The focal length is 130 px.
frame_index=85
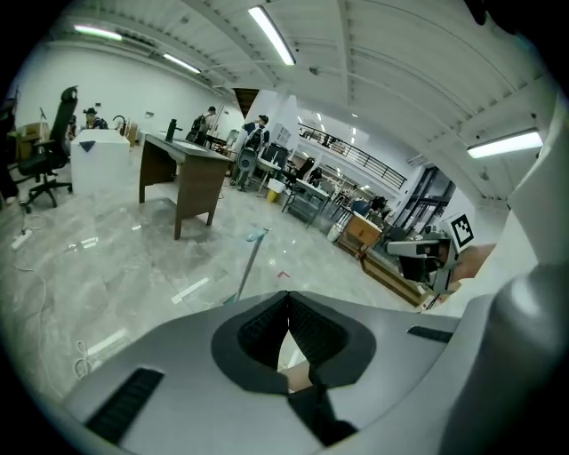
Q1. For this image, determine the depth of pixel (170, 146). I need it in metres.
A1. roughly 0.71m

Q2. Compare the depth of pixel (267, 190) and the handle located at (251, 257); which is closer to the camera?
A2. the handle located at (251, 257)

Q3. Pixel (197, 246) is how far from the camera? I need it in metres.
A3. roughly 1.06m

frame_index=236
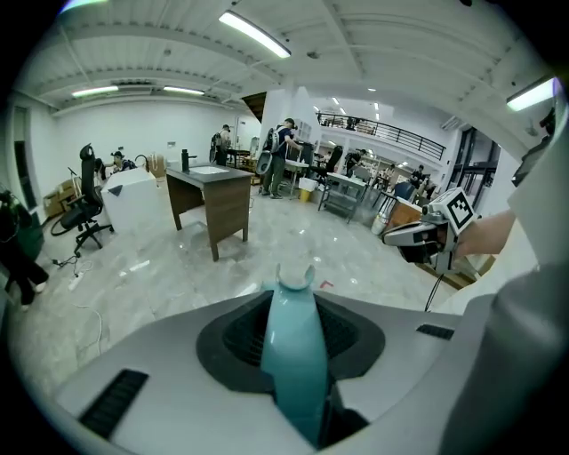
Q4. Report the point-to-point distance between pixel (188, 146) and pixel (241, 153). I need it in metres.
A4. roughly 2.28m

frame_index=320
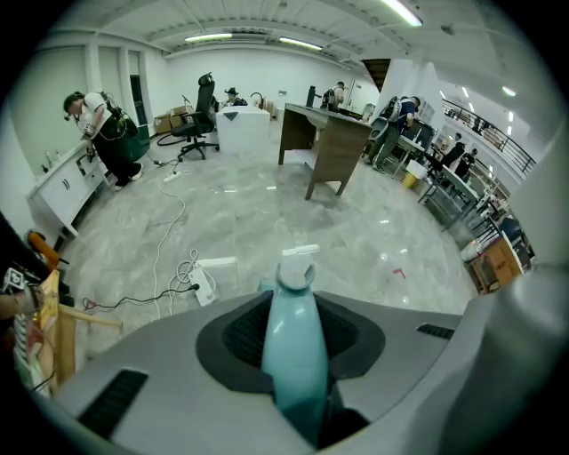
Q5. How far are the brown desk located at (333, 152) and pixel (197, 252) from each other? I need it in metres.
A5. roughly 1.23m

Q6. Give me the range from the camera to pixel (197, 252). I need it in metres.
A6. roughly 0.79m

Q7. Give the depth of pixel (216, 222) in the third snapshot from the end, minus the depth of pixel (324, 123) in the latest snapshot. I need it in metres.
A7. 0.70m

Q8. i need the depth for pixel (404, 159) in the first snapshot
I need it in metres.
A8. roughly 5.02m

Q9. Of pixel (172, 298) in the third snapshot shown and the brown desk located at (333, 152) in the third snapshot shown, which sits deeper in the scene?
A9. the brown desk located at (333, 152) in the third snapshot shown

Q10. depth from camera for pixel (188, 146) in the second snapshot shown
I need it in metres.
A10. roughly 3.60m

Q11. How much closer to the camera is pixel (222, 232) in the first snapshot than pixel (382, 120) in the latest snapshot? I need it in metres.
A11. 0.26m

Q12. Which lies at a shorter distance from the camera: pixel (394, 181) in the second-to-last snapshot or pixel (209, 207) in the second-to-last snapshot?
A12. pixel (209, 207) in the second-to-last snapshot

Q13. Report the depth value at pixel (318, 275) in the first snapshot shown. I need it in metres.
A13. roughly 1.55m

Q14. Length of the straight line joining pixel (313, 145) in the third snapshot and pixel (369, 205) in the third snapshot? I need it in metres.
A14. roughly 1.04m

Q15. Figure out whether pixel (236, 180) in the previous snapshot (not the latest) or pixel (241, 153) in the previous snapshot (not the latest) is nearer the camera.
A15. pixel (236, 180) in the previous snapshot (not the latest)

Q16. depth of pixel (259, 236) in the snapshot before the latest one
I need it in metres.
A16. roughly 1.60m

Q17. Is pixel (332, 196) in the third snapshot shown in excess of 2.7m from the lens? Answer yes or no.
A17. no

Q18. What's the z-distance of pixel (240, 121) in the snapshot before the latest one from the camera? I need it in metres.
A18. roughly 4.43m

